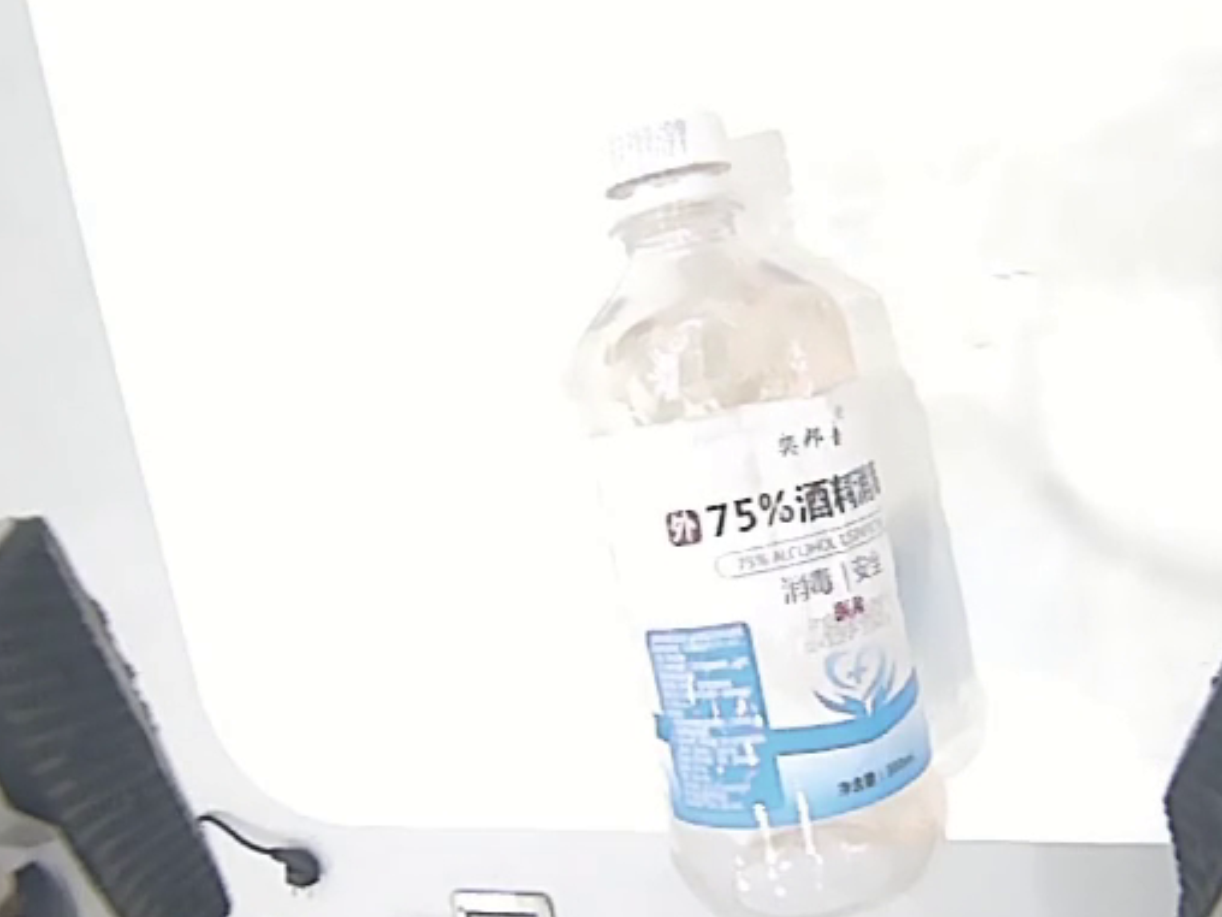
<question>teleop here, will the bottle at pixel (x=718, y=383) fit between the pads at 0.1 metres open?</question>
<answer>yes</answer>
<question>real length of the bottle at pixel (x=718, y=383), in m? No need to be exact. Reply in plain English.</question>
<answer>Measured end to end, the bottle at pixel (x=718, y=383) is approximately 0.18 metres.</answer>
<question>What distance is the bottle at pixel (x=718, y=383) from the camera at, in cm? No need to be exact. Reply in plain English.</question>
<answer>The bottle at pixel (x=718, y=383) sits 24 centimetres from the camera.</answer>
